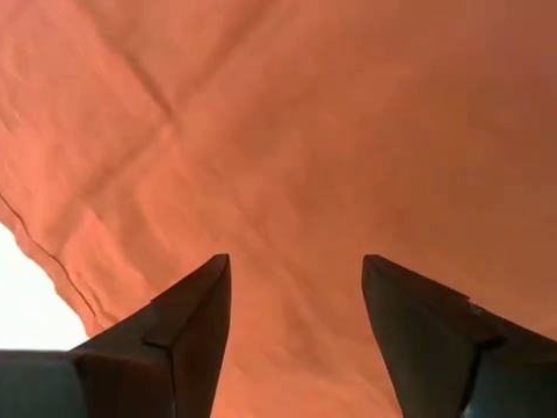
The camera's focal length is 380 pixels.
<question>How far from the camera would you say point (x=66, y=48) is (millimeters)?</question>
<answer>~157 millimeters</answer>
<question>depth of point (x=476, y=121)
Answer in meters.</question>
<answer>~0.113 meters</answer>
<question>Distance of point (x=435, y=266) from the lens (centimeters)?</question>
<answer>~13.1 centimeters</answer>
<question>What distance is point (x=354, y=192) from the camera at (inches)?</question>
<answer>~5.2 inches</answer>
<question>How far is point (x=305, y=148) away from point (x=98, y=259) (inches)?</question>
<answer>~4.9 inches</answer>
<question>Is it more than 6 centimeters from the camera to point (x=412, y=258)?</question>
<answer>Yes</answer>
